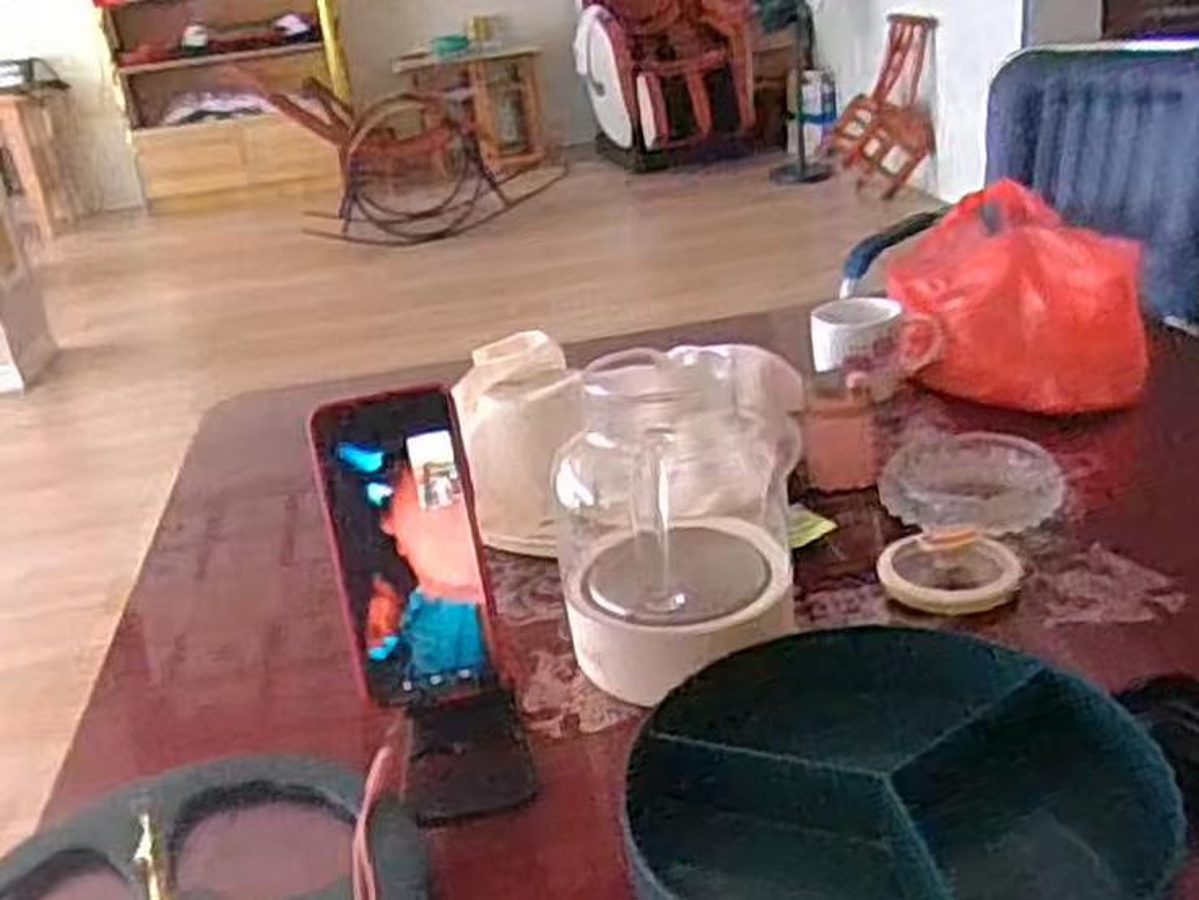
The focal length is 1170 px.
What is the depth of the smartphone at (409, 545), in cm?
61.9
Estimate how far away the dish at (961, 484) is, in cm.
87.5
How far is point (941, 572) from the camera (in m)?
0.759
